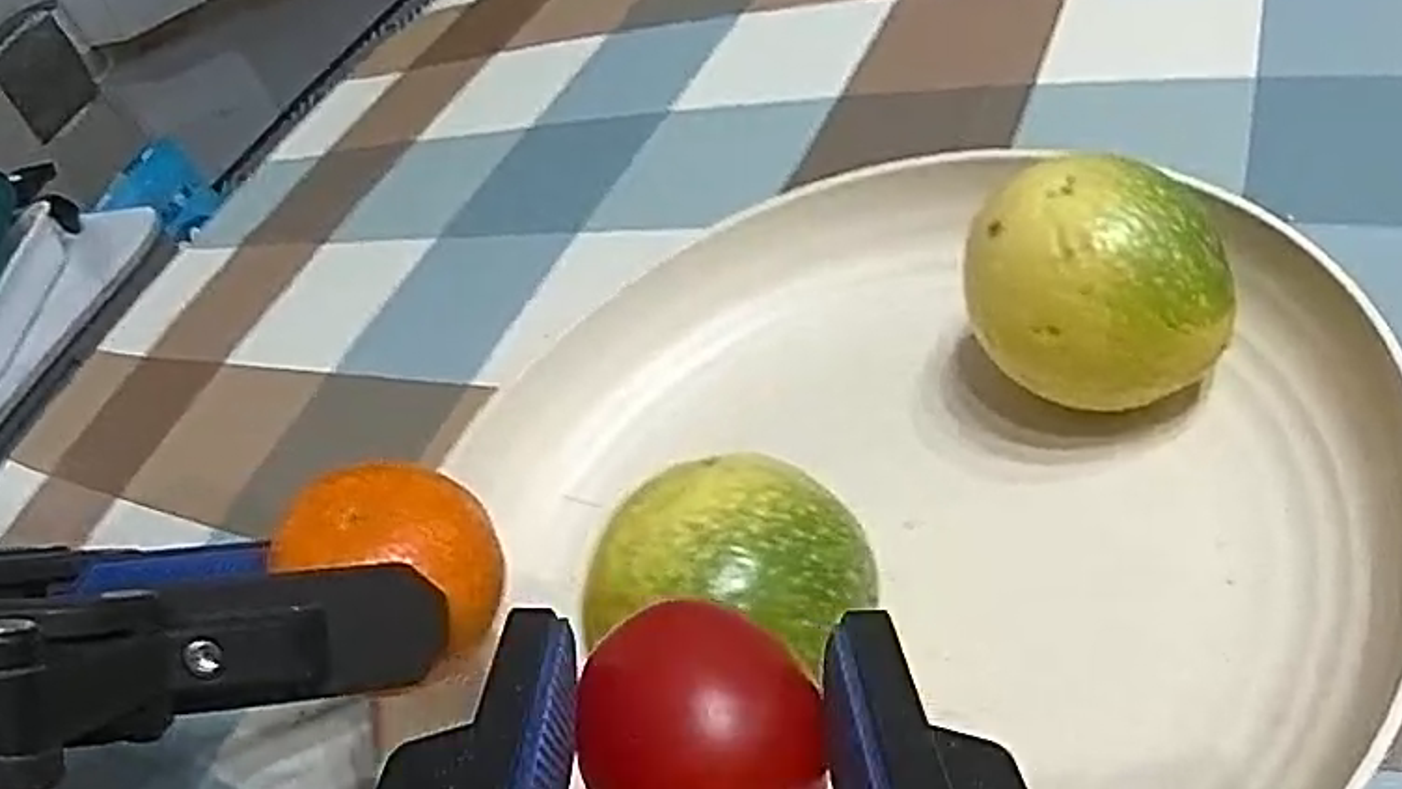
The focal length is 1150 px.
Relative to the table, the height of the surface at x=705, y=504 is 52 millimeters.
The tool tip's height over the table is 70 millimeters.
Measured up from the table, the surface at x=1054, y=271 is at 44 millimeters.
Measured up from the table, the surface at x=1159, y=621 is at 0 millimeters.
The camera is 176 millimeters above the table.
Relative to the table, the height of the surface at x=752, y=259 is 20 millimeters.
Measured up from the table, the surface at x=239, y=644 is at 81 millimeters.
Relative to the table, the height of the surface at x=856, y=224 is 18 millimeters.
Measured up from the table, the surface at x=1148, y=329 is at 33 millimeters.
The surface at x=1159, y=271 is 40 millimeters above the table.
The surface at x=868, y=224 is 18 millimeters above the table.
